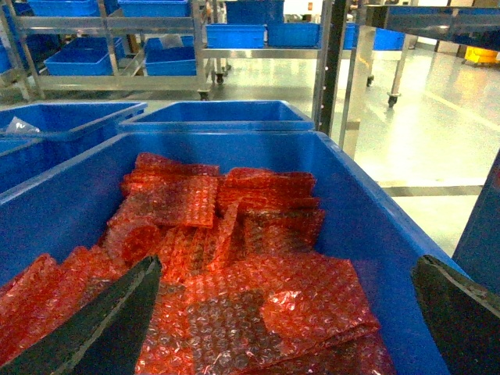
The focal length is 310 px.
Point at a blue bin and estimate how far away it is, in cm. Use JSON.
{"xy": [266, 115], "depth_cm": 99.4}
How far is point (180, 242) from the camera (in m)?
0.36
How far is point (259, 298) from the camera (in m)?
0.27
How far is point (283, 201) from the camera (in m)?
0.46
